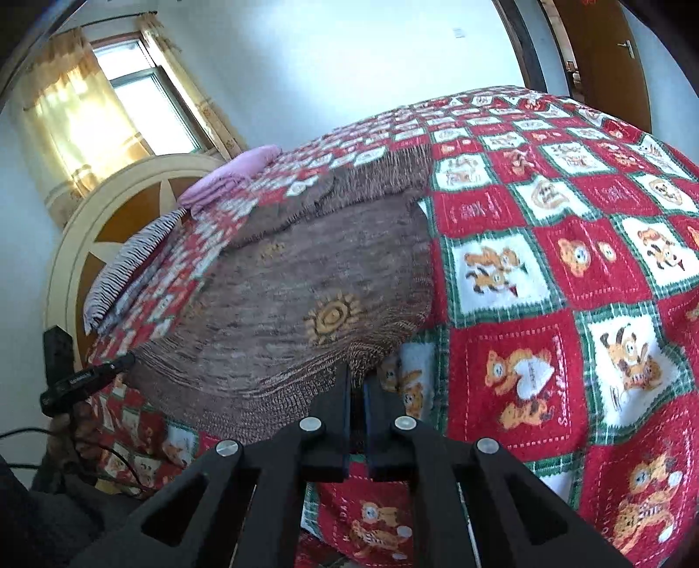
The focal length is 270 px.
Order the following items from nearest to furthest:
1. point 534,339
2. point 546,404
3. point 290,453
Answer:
point 290,453 → point 546,404 → point 534,339

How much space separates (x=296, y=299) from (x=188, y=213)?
145.0 centimetres

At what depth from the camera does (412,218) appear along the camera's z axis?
278mm

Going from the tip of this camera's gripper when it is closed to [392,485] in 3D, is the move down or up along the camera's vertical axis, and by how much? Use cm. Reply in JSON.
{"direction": "down", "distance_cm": 7.5}

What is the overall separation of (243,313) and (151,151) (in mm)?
1626

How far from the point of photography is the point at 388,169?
40.5 centimetres

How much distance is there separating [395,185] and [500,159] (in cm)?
17.3

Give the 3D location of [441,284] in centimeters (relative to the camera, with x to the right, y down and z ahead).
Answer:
(7.1, -1.3, 20.7)

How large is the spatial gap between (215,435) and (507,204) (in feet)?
1.239

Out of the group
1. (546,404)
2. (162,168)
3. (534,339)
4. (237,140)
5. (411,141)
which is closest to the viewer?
(546,404)

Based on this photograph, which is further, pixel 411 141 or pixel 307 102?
pixel 307 102

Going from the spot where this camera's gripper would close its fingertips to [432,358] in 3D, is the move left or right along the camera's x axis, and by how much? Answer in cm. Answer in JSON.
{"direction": "right", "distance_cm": 5.3}

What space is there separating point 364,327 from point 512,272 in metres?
0.126

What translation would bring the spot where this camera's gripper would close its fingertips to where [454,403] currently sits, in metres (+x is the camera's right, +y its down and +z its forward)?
(0.062, 0.026, 0.018)

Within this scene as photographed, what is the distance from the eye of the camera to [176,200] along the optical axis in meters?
1.272

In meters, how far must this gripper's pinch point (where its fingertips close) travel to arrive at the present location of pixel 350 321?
0.094

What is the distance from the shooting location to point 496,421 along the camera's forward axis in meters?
0.128

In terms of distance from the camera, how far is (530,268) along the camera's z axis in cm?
17.6

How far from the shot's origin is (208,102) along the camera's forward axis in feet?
4.489

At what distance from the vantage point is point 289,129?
203.5cm

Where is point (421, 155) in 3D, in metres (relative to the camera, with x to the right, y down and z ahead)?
(0.119, -0.248, 0.400)

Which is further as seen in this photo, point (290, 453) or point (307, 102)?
point (307, 102)

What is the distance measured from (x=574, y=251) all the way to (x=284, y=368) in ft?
0.873

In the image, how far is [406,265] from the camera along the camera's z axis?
232 millimetres

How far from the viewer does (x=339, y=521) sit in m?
0.132

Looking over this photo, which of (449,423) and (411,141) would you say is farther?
(411,141)

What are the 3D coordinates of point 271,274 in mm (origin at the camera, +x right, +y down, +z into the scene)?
(-106, -35, 343)
